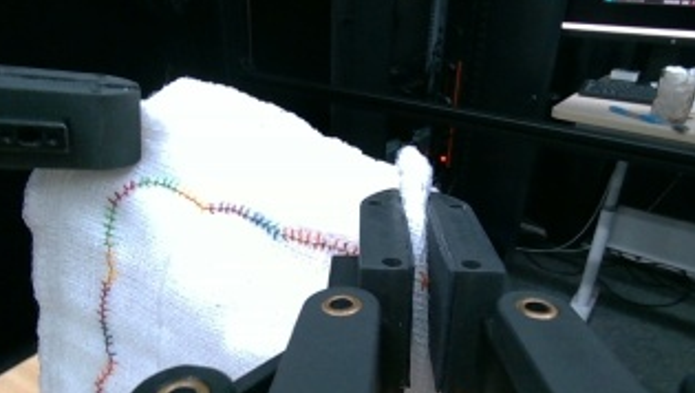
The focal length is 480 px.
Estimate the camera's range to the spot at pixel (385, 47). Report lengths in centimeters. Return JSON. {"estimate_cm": 147.2}
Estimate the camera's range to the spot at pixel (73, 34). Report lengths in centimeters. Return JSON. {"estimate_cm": 113.8}
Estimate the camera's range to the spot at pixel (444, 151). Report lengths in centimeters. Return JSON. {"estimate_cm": 201.1}
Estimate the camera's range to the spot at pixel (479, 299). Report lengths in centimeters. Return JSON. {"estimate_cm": 7.6}
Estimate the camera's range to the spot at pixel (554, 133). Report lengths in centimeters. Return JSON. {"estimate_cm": 92.0}
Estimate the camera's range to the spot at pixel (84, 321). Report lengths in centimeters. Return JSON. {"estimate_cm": 15.0}
